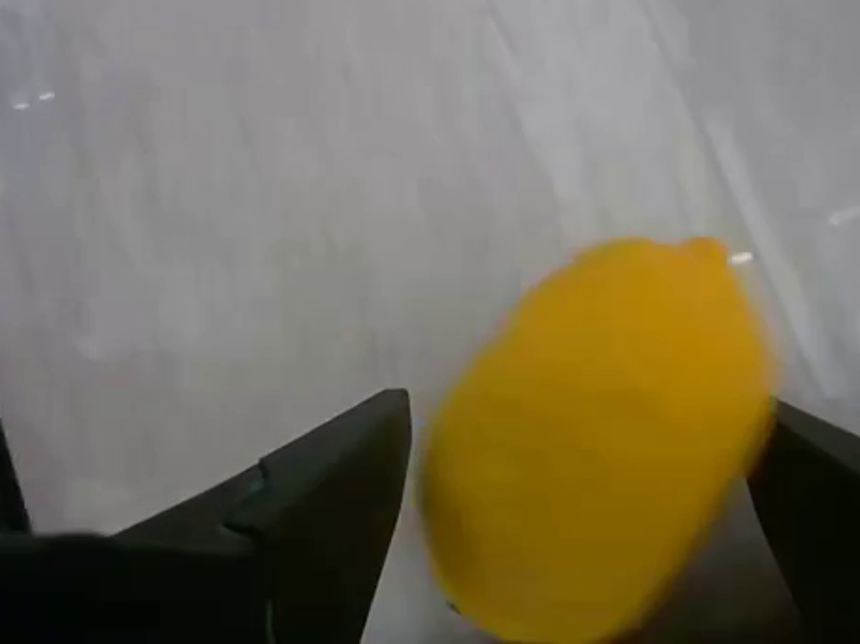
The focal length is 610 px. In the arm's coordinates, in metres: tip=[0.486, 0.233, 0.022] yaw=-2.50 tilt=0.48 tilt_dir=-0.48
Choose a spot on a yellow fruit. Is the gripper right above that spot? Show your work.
Yellow fruit: at (599, 435)
Going straight down, the gripper lands at: (580, 413)
Error right in the picture ≈ 0.005 m
Error up in the picture ≈ -0.001 m
Picture right, in the arm's axes = (cos(yaw), sin(yaw)) = (cos(-2.50), sin(-2.50)) = (-0.801, -0.598)
Picture up, in the arm's axes = (-sin(yaw), cos(yaw)) = (0.598, -0.801)
Move = error right × picture right + error up × picture up = 0.005 × (-0.801, -0.598) + (-0.001) × (0.598, -0.801) = (-0.005, -0.002) m
New position = tip + move = (0.486, 0.233) + (-0.005, -0.002) = (0.481, 0.231) m
Distance to move = √((-0.005)² + (-0.002)²) = 0.005 m
Lined up (within 0.02 m)? 0.005 < 0.02, so yes
